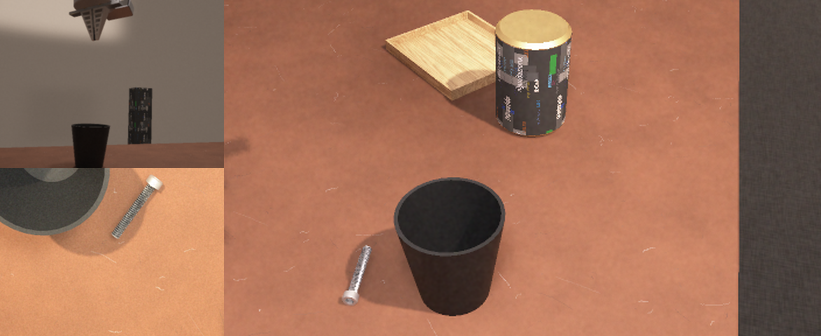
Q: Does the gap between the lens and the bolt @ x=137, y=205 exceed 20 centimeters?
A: yep
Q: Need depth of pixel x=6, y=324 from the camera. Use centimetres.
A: 38 centimeters from the camera.
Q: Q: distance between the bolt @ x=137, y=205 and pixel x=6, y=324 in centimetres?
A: The distance is about 16 centimeters.
